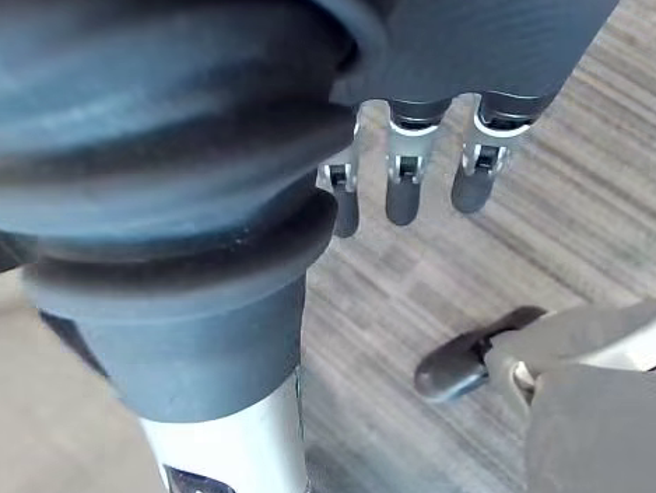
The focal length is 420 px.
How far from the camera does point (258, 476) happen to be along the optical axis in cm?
7.7

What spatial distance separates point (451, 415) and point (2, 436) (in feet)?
1.578

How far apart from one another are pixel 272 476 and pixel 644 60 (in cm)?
62.8

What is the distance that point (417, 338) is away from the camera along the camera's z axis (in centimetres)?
56.9

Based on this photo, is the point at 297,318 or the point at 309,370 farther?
the point at 309,370

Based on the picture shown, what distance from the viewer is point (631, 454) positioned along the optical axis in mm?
141

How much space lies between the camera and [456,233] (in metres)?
0.550

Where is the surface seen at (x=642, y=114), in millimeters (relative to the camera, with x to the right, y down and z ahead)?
(381, -161, 488)

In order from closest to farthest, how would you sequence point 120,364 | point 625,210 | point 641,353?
point 120,364 → point 641,353 → point 625,210

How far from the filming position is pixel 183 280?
5.5cm

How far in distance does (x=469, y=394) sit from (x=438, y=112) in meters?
0.500

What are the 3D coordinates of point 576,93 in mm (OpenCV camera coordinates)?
(310, -191, 509)

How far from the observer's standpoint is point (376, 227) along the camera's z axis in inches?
23.08

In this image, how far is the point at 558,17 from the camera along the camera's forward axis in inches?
2.82

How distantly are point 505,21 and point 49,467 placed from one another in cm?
46.6

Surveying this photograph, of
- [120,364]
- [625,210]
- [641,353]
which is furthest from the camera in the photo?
[625,210]

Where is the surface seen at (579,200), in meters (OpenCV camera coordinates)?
(0.314, -0.057, 0.506)

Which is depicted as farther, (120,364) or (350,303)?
(350,303)

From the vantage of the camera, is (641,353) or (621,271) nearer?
(641,353)

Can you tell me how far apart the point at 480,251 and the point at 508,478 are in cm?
29.7

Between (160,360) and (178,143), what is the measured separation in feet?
0.106

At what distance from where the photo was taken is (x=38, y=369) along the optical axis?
44.6 centimetres

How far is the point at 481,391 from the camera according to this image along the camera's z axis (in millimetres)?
539
